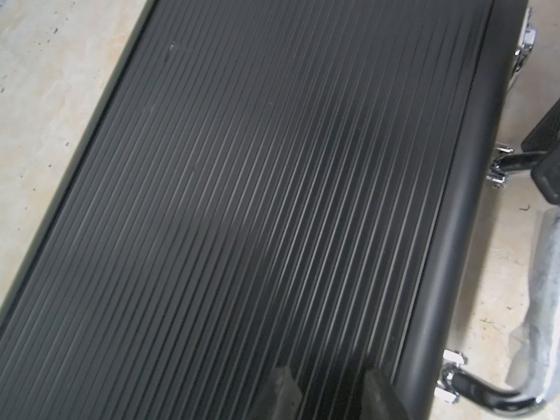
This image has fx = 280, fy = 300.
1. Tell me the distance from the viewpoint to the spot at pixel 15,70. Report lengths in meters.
0.319m
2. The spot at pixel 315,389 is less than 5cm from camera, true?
no
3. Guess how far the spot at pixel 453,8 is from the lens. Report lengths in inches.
4.6in
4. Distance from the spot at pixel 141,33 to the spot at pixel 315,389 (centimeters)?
20.1cm
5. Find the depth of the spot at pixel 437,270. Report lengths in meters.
0.093m
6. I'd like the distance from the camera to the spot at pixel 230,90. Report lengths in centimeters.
15.0cm
